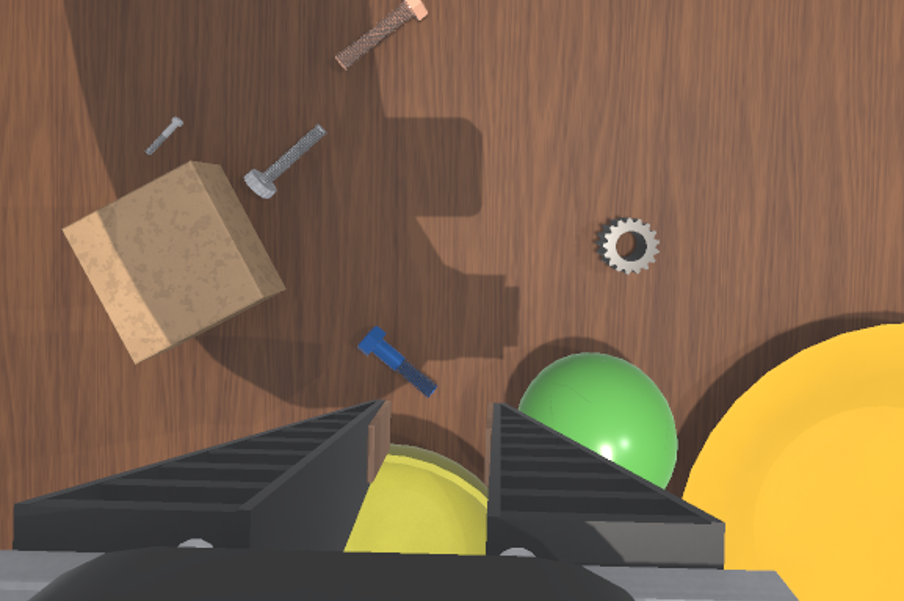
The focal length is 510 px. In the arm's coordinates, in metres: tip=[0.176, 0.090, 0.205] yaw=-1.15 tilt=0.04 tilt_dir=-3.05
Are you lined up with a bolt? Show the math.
Bolt: pixel (395, 360)
Where the gripper would land: (472, 320)
Gap right in the picture ≈ -0.035 m
Gap up in the picture ≈ -0.017 m
Picture right, in the arm's axes = (cos(yaw), sin(yaw)) = (cos(-1.15), sin(-1.15)) = (0.408, -0.913)
Picture up, in the arm's axes = (-sin(yaw), cos(yaw)) = (0.913, 0.408)
Move = gap right × picture right + gap up × picture up = -0.035 × (0.408, -0.913) + (-0.017) × (0.913, 0.408) = (-0.030, 0.025) m
New position = tip + move = (0.176, 0.090) + (-0.030, 0.025) = (0.146, 0.115) m
Length of the move = √((-0.030)² + 0.025²) = 0.039 m
Lined up (within 0.02 m)? 0.039 ≥ 0.02, so no
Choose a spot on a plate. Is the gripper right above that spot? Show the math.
Plate: pixel (867, 468)
Where the gripper would land: (472, 320)
Gap right in the picture ≈ 0.190 m
Gap up in the picture ≈ -0.064 m
Picture right, in the arm's axes = (cos(yaw), sin(yaw)) = (cos(-1.15), sin(-1.15)) = (0.408, -0.913)
Picture up, in the arm's axes = (-sin(yaw), cos(yaw)) = (0.913, 0.408)
Move = gap right × picture right + gap up × picture up = 0.190 × (0.408, -0.913) + (-0.064) × (0.913, 0.408) = (0.019, -0.200) m
New position = tip + move = (0.176, 0.090) + (0.019, -0.200) = (0.195, -0.110) m
Length of the move = √(0.019² + (-0.200)²) = 0.201 m
Lined up (within 0.02 m)? 0.201 ≥ 0.02, so no
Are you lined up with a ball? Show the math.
Ball: pixel (607, 412)
Where the gripper would land: (472, 320)
Gap right in the picture ≈ 0.055 m
Gap up in the picture ≈ -0.019 m
Picture right, in the arm's axes = (cos(yaw), sin(yaw)) = (cos(-1.15), sin(-1.15)) = (0.408, -0.913)
Picture up, in the arm's axes = (-sin(yaw), cos(yaw)) = (0.913, 0.408)
Move = gap right × picture right + gap up × picture up = 0.055 × (0.408, -0.913) + (-0.019) × (0.913, 0.408) = (0.005, -0.058) m
New position = tip + move = (0.176, 0.090) + (0.005, -0.058) = (0.181, 0.032) m
Length of the move = √(0.005² + (-0.058)²) = 0.058 m
Lined up (within 0.02 m)? 0.058 ≥ 0.02, so no
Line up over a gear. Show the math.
Gear: pixel (640, 251)
Where the gripper would land: (472, 320)
Gap right in the picture ≈ 0.077 m
Gap up in the picture ≈ 0.037 m
Picture right, in the arm's axes = (cos(yaw), sin(yaw)) = (cos(-1.15), sin(-1.15)) = (0.408, -0.913)
Picture up, in the arm's axes = (-sin(yaw), cos(yaw)) = (0.913, 0.408)
Move = gap right × picture right + gap up × picture up = 0.077 × (0.408, -0.913) + 0.037 × (0.913, 0.408) = (0.065, -0.055) m
New position = tip + move = (0.176, 0.090) + (0.065, -0.055) = (0.241, 0.035) m
Length of the move = √(0.065² + (-0.055)²) = 0.085 m
Lined up to begin with (within 0.02 m)? 0.085 ≥ 0.02, so no
